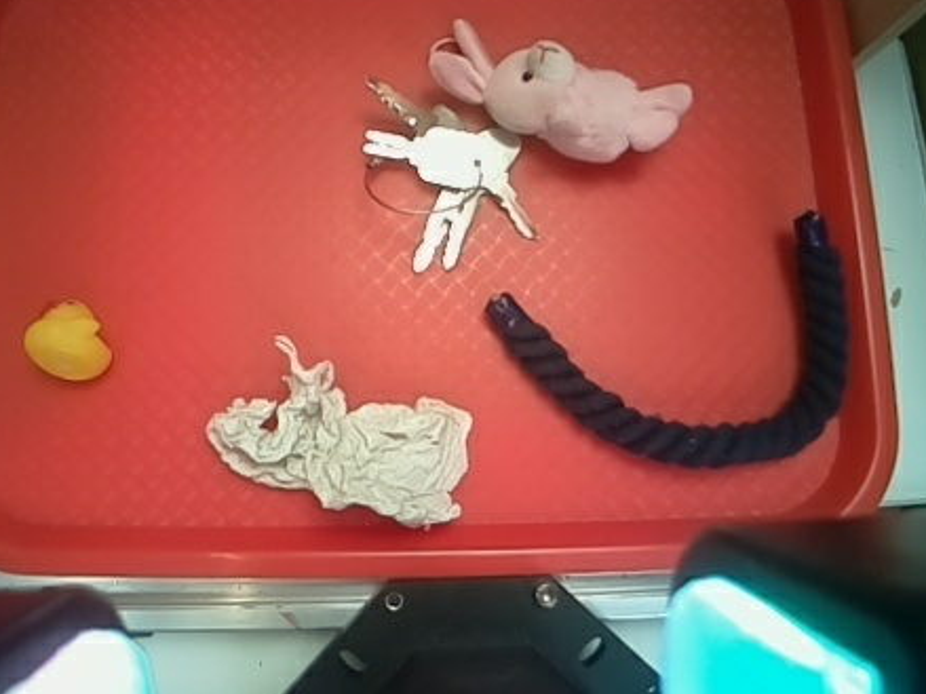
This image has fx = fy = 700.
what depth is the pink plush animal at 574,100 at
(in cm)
26.6 cm.

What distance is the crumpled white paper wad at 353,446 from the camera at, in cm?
Roughly 26.6 cm.

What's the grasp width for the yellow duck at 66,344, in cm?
Roughly 2.9 cm.

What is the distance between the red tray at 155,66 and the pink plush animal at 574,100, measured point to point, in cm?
roughly 18.2 cm

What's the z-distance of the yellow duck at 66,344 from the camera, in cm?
That's 27.1 cm.

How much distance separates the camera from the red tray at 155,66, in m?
The depth is 0.301 m.

